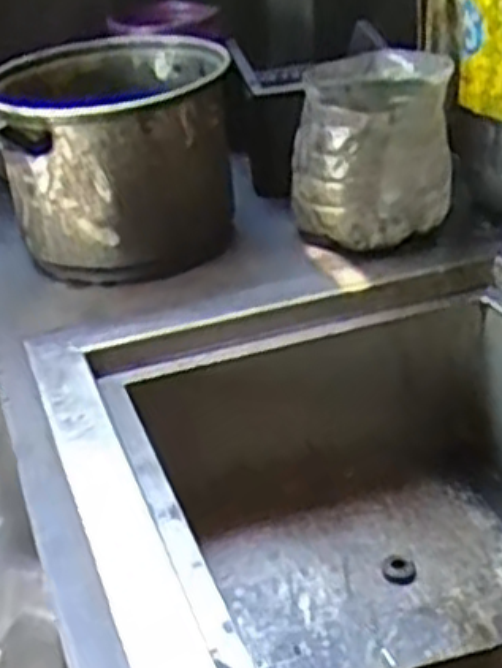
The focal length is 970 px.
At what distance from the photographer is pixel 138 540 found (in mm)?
699

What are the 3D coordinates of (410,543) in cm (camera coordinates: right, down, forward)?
(15.6, 20.5, 94.2)

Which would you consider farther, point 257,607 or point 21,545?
point 21,545

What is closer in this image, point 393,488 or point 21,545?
point 393,488

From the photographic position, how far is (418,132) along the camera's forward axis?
3.221ft

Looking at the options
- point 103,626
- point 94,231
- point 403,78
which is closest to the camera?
point 103,626

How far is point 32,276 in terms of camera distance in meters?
1.07

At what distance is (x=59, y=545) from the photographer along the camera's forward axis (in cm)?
67.5

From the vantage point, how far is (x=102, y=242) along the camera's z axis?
99.9cm

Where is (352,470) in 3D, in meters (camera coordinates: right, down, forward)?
(0.109, 0.147, 1.044)

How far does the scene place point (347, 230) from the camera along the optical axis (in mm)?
1021

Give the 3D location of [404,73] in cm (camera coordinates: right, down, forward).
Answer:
(16.5, -27.8, 109.3)

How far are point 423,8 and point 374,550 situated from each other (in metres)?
0.59

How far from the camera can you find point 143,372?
934 millimetres

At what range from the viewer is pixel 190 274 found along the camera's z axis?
102.9 cm

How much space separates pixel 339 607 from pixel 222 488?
0.635 ft

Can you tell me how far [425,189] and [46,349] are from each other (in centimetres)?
40.8

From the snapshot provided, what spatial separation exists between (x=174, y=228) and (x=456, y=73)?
0.33 m

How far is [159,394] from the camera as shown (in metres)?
0.94

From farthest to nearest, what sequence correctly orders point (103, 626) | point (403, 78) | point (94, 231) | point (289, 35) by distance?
point (289, 35)
point (403, 78)
point (94, 231)
point (103, 626)

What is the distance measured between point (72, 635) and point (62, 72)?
71.7 centimetres

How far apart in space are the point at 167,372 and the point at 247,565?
0.20 m
